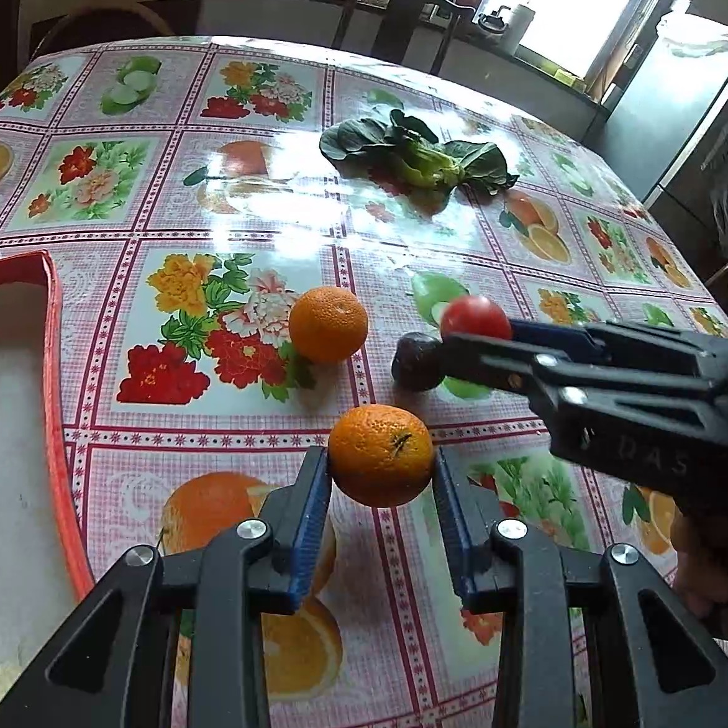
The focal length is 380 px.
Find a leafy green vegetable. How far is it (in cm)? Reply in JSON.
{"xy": [404, 145], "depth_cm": 27.4}
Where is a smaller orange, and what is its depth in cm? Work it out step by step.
Position in the image: (328, 322)
Edge pixels: (289, 324), (367, 324)
Size in pixels = 367 − 289 = 78 px
Physical size ≈ 3.4 cm
Depth = focal length × physical size / size in pixels = 380 × 3.4 / 78 = 16.6 cm
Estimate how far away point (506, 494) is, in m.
0.166
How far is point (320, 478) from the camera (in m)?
0.102
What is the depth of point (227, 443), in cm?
14.0
